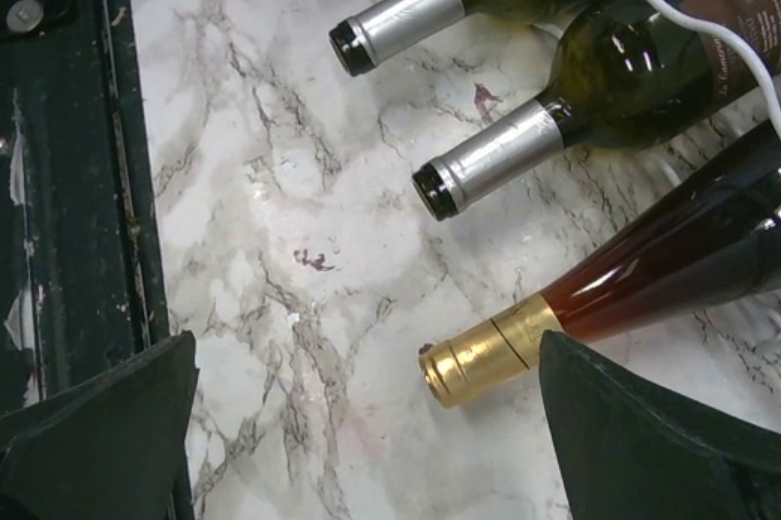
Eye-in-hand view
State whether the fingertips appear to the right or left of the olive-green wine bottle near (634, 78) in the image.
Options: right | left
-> left
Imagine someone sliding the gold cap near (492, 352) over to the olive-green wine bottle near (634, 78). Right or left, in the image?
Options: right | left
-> right
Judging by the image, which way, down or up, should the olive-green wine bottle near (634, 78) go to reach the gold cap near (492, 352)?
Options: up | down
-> down
